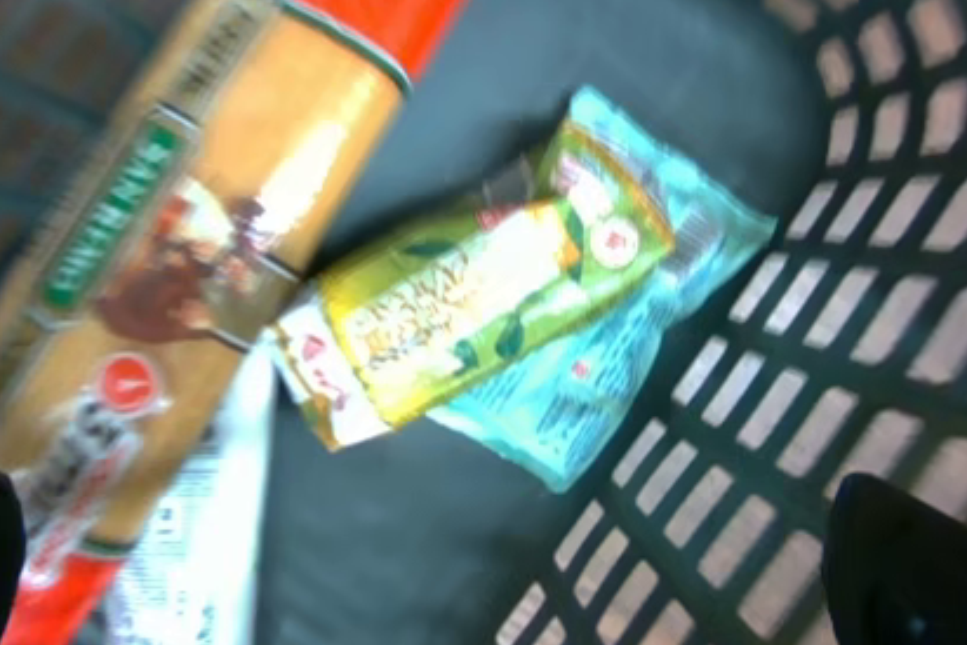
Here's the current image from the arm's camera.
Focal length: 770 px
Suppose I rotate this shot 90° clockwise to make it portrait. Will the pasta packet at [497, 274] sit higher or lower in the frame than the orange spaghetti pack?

lower

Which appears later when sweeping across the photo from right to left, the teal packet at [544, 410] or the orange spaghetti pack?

the orange spaghetti pack

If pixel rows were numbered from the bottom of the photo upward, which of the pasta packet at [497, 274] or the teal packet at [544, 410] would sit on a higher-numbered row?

the pasta packet

